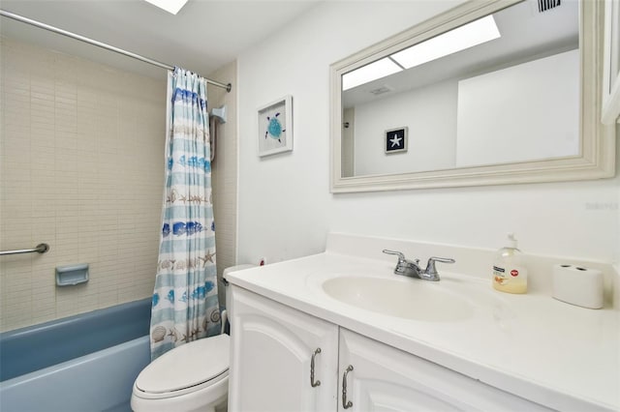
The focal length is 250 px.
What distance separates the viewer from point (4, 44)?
157cm

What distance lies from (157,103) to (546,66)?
251 cm

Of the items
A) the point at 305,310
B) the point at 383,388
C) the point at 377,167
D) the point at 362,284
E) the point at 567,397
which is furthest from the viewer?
the point at 377,167

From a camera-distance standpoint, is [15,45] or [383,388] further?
[15,45]

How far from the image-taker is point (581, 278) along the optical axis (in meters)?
0.62

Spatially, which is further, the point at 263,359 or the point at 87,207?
the point at 87,207

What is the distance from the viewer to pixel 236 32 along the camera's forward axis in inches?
61.5

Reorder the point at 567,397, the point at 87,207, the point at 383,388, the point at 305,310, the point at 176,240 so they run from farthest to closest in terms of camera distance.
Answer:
the point at 87,207 > the point at 176,240 > the point at 305,310 > the point at 383,388 > the point at 567,397

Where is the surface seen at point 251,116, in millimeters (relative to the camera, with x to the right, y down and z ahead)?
(-399, -610, 1720)

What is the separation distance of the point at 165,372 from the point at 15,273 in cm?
136

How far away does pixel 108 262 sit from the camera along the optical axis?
1918mm

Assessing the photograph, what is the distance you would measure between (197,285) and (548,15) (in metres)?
2.00

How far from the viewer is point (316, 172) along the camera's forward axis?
4.38 feet

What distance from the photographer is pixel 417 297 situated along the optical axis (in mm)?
841

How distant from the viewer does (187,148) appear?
1.64 meters

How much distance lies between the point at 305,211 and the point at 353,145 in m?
0.43

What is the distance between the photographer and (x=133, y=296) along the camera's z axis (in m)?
2.02

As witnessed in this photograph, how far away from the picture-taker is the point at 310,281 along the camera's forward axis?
0.81 m

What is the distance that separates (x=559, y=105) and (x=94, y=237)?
262cm

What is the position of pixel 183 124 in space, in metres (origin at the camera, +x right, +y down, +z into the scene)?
(-0.81, -0.52, 1.62)

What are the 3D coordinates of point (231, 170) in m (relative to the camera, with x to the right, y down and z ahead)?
(-0.59, -0.26, 1.88)

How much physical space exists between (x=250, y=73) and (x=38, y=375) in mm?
1929

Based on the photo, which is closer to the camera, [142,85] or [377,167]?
[377,167]
